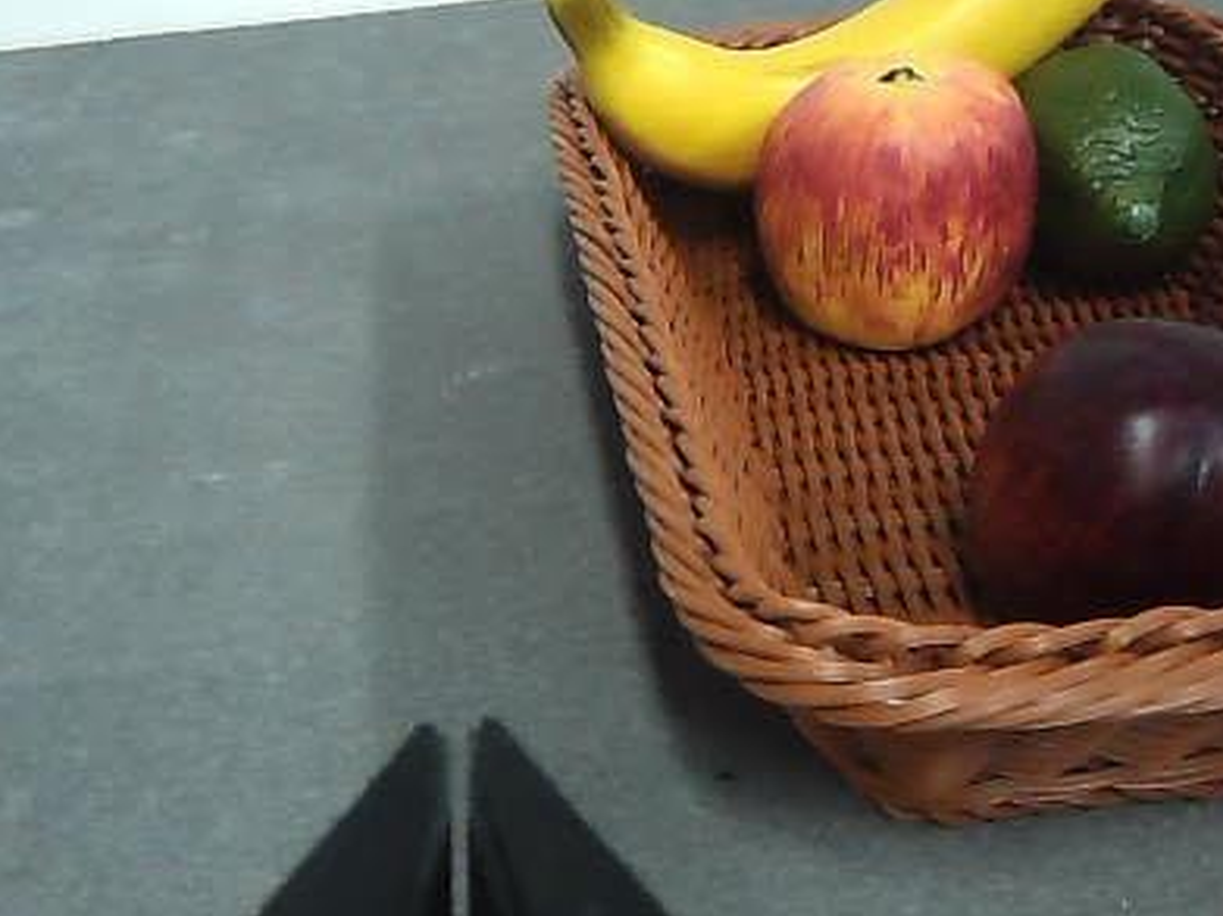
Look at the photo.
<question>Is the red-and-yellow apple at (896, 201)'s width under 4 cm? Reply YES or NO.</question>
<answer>NO.</answer>
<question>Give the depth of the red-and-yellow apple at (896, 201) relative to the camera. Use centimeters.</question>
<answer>The depth is 33.8 cm.</answer>
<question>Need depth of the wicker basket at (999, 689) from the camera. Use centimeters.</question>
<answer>Around 20.4 cm.</answer>
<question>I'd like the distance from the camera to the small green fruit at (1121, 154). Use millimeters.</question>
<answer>The depth is 357 mm.</answer>
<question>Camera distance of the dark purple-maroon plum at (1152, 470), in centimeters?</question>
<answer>Roughly 24.5 cm.</answer>
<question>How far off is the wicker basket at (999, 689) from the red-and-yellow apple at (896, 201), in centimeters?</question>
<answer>16.4 cm or so.</answer>
